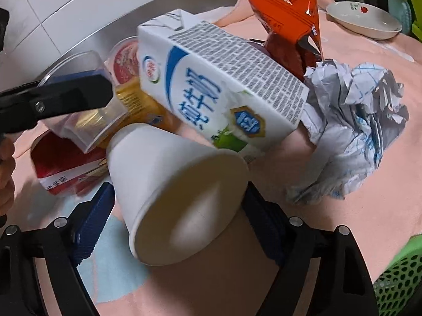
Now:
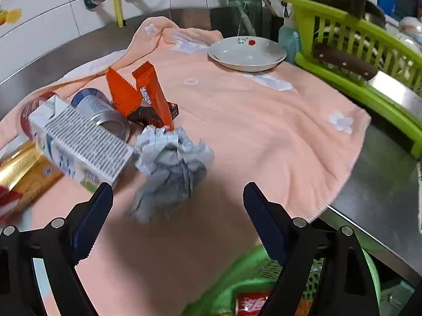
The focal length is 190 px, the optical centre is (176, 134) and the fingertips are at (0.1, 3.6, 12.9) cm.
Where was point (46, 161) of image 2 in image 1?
[155, 105]
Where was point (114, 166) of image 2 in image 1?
[293, 105]
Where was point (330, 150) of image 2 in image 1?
out of view
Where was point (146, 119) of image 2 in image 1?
[309, 55]
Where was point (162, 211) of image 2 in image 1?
[344, 185]
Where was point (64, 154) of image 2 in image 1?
[199, 85]
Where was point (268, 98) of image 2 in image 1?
[403, 65]
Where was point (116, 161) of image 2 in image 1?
[294, 100]
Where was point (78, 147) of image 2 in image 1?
[234, 69]
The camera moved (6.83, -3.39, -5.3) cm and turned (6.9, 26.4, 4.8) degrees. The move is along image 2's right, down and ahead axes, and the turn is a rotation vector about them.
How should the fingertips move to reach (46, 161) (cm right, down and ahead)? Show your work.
In image 1: (155, 105)
Lens distortion: too large to triangulate
Depth ≈ 18.8 cm
Right of the camera ≈ -15.6 cm
Down from the camera ≈ 3.2 cm
From the fingertips = (right, down, depth) − fingertips = (-15.6, 3.2, 18.8) − (0.1, 3.6, 12.9) = (-15.7, -0.4, 5.9) cm
Would closing now pinch that exact spot? no
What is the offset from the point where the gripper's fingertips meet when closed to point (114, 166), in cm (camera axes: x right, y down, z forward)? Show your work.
In image 1: (293, 105)
Lens distortion: too large to triangulate
Depth ≈ 15.5 cm
Right of the camera ≈ -5.3 cm
Down from the camera ≈ 2.7 cm
From the fingertips = (right, down, depth) − fingertips = (-5.3, 2.7, 15.5) − (0.1, 3.6, 12.9) = (-5.4, -0.9, 2.6) cm
Would closing now pinch that exact spot? no
